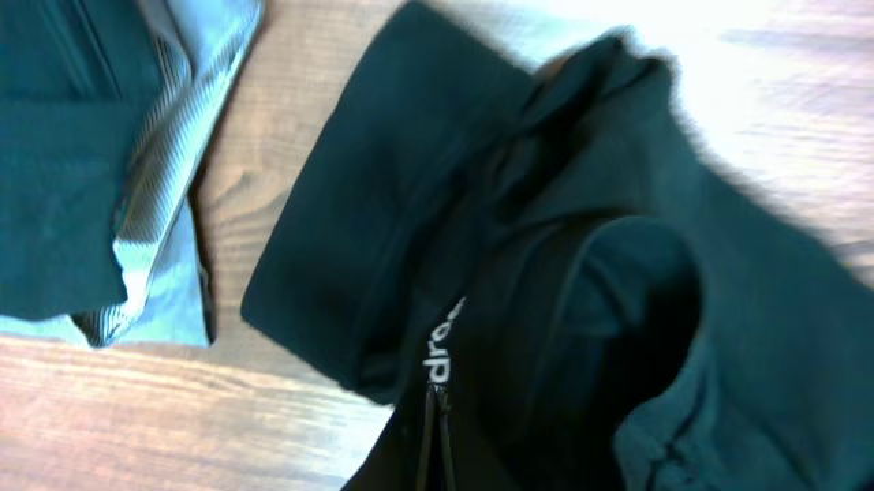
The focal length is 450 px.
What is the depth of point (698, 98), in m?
0.21
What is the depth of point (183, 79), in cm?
18.4
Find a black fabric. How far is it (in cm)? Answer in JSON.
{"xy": [645, 360], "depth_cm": 22.7}
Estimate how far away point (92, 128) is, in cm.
15.1
